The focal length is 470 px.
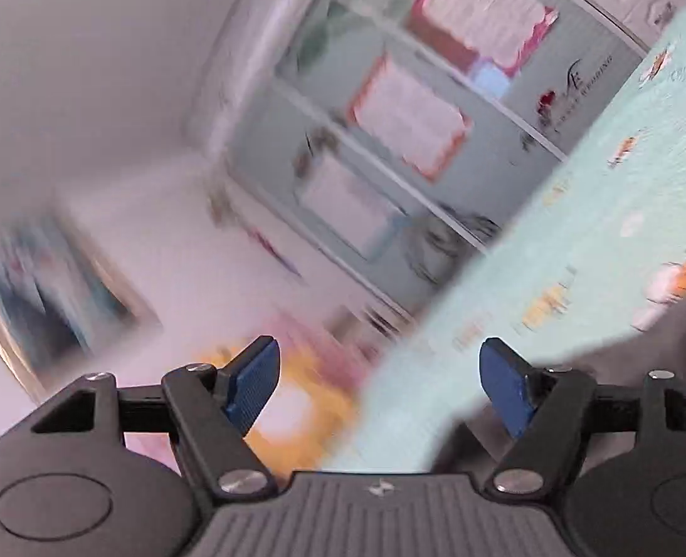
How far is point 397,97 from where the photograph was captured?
7.549 feet

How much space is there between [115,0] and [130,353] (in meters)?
1.642

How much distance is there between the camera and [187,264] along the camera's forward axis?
92.28 inches

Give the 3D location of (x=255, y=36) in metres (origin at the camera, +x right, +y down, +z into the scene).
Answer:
(-0.541, -1.402, 2.454)

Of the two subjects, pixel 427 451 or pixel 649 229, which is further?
pixel 427 451

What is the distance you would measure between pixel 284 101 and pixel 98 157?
1.170m

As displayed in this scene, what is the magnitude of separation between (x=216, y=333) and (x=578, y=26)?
2224 mm

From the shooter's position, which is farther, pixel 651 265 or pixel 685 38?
pixel 685 38

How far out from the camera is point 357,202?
268.9cm

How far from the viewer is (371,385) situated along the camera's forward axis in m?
1.740

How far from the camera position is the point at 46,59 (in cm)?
171.5

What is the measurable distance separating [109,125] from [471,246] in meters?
2.201

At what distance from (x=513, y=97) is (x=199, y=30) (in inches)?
71.28

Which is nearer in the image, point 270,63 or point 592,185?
point 592,185

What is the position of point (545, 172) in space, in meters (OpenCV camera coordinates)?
(0.995, -0.514, 2.121)

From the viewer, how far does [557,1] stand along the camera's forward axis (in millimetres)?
1701

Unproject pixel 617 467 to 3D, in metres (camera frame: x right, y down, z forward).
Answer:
(0.038, 0.028, 0.054)

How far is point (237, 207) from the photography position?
2.819 meters

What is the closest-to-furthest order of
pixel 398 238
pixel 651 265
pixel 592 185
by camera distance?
pixel 651 265 < pixel 592 185 < pixel 398 238

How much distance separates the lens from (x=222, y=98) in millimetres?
2744

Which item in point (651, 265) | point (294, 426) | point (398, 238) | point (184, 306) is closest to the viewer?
point (651, 265)

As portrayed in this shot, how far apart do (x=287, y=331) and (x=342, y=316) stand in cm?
56.7

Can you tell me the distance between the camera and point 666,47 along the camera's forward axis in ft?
2.825
